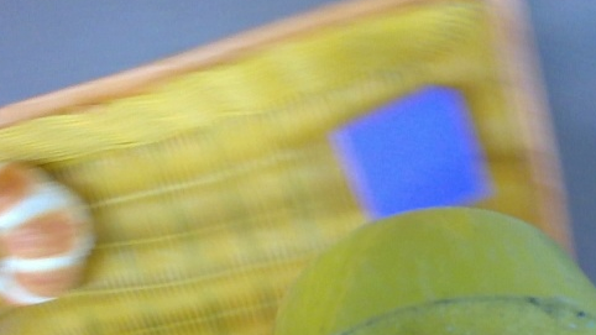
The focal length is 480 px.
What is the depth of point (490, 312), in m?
0.10
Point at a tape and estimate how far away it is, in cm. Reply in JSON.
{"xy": [424, 287], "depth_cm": 10.4}
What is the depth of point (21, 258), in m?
0.30
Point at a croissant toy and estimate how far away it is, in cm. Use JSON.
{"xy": [37, 223], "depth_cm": 29.7}
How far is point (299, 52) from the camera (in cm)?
25.5
